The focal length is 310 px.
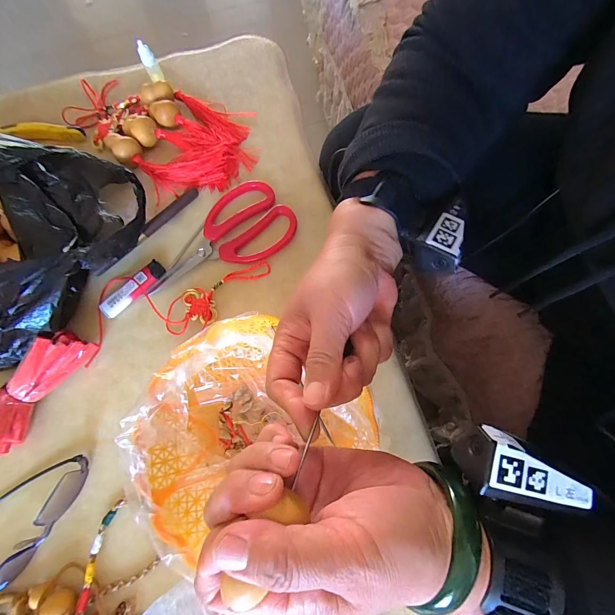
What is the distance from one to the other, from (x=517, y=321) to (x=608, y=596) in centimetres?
36.4

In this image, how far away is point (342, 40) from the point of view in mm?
669

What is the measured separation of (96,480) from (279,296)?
260mm

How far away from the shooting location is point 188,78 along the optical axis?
0.445 meters

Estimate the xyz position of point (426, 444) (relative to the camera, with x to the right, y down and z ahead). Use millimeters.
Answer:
(116, 133, 305)

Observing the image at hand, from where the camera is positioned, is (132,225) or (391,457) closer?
(391,457)

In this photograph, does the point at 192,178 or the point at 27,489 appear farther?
the point at 192,178

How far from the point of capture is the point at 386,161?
0.788 ft

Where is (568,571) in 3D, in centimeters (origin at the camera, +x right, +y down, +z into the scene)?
(13.4, 13.6, 16.1)

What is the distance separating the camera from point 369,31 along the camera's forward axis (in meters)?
0.589

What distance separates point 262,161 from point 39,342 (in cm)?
32.2

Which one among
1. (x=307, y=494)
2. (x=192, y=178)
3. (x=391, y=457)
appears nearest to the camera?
(x=307, y=494)

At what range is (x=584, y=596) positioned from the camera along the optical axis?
0.508 feet

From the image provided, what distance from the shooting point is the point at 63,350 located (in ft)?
1.043

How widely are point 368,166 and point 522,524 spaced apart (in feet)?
0.832

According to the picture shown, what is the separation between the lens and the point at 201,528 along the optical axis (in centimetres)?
26.7

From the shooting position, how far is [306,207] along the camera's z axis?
378mm

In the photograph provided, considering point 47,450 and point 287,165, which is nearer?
point 47,450

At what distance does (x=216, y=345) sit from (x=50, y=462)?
21.5 cm

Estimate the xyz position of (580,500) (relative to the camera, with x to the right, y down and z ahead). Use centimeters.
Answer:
(15.0, 10.6, 17.1)

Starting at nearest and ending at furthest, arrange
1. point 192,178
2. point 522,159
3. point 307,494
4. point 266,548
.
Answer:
point 266,548, point 307,494, point 522,159, point 192,178

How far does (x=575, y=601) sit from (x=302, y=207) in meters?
0.374

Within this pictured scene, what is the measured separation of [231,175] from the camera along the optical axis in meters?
0.398
